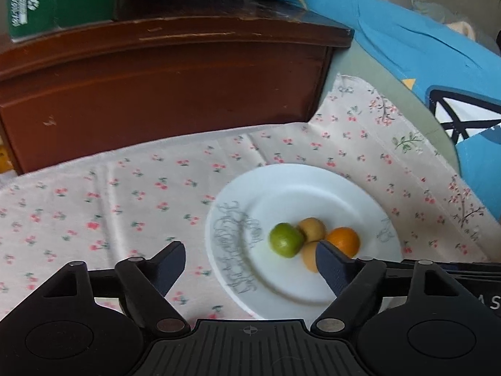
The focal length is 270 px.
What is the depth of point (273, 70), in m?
0.340
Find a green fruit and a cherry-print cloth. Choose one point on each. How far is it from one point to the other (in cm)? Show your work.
Green fruit: at (286, 241), depth ≈ 23.5 cm
Cherry-print cloth: at (99, 210), depth ≈ 25.4 cm
Difference in the image plane ≈ 19.1 cm
Depth difference = 25.4 - 23.5 = 1.9 cm
Total distance = √(difference in the image plane² + depth difference²) = √(19.1² + 1.9²) = 19.2 cm
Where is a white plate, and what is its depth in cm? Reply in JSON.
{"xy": [274, 287], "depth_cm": 22.4}
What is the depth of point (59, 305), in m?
0.058
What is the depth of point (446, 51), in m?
0.222
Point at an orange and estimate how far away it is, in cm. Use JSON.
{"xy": [345, 239], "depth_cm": 23.6}
